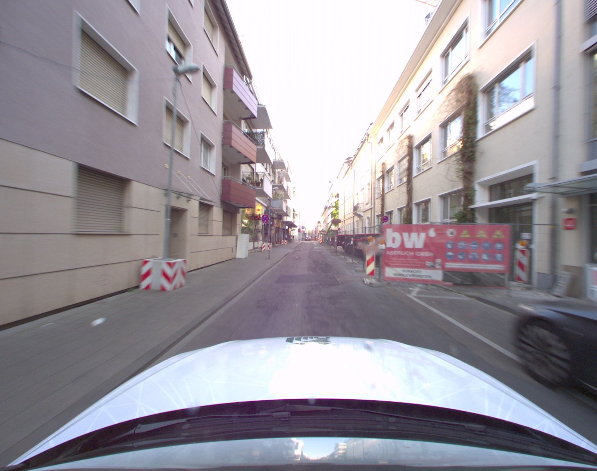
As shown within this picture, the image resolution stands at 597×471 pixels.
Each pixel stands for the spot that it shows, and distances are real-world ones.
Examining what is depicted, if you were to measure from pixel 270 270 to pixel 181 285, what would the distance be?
6.08m

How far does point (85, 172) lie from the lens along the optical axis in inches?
226

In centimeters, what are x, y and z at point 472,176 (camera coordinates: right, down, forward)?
(761, -257, 1171)

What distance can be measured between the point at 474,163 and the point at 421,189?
5.68 metres

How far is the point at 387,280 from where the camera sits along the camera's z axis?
28.1ft

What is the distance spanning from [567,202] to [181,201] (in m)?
11.7

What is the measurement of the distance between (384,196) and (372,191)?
467 cm

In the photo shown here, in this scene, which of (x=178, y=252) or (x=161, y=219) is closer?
(x=161, y=219)

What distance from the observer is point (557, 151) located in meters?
7.65

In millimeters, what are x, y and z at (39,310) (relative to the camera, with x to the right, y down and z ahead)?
(-4301, 1238, 4626)

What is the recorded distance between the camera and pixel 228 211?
14.9 meters

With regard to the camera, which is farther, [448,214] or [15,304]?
[448,214]

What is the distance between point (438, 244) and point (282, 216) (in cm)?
3268

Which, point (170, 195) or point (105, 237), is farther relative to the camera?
point (170, 195)

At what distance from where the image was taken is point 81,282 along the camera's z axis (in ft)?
17.8

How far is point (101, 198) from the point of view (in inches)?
245

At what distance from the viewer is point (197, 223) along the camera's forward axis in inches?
431

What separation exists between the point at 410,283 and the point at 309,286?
10.3ft

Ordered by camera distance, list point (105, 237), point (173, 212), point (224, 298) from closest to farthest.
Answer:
point (105, 237), point (224, 298), point (173, 212)

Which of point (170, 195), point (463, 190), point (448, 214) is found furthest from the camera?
point (448, 214)

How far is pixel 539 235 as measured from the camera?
8273mm

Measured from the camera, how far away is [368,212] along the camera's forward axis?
3255 centimetres

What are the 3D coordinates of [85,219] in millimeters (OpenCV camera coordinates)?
(-4446, -343, 5797)
